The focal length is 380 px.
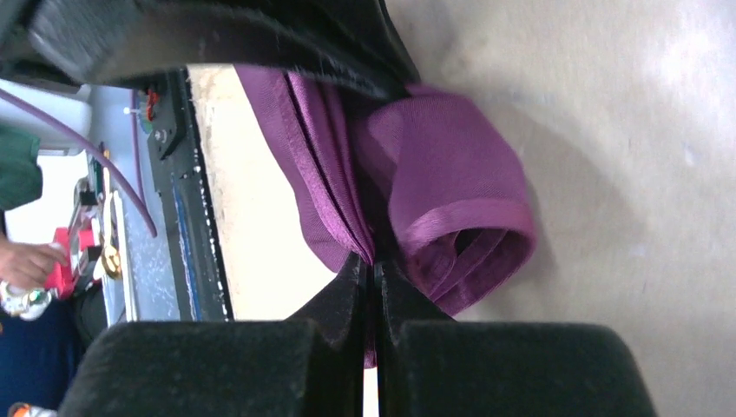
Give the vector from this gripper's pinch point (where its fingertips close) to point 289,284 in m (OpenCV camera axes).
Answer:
(-0.055, 0.031, 0.098)

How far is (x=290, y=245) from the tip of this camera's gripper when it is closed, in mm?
108

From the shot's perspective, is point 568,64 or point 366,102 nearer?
point 568,64

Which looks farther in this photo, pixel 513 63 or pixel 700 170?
pixel 513 63

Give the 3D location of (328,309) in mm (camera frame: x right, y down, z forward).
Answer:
(-10, 21, 84)

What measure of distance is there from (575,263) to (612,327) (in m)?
0.021

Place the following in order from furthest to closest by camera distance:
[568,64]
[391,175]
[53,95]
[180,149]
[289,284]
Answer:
[53,95], [180,149], [289,284], [391,175], [568,64]

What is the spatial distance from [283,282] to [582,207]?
19.1 cm

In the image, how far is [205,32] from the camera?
79 mm

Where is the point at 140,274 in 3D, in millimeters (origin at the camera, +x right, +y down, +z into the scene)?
(-321, 81, 510)

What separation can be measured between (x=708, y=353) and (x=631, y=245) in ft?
0.106

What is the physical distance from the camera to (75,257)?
842 millimetres

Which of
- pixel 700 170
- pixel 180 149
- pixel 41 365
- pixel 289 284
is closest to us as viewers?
pixel 700 170

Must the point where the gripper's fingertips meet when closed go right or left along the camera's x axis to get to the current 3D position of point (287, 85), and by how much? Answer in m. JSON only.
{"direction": "left", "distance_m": 0.032}

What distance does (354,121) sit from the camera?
14.7 cm

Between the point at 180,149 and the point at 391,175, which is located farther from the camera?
the point at 180,149

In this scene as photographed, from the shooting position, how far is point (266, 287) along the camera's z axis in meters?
0.271

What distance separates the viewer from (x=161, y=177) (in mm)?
411

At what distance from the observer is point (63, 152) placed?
0.703 meters

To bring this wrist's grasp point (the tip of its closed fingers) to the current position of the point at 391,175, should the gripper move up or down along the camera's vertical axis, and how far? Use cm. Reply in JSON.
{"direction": "up", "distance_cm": 3.0}

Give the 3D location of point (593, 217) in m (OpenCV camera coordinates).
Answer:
(0.067, 0.001, 0.115)

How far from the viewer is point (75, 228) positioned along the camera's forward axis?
815 mm

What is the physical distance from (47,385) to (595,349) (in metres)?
1.117

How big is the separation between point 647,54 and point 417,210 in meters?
0.077

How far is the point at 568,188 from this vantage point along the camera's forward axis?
0.120 metres

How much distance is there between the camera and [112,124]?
576 mm

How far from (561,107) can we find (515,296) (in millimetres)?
66
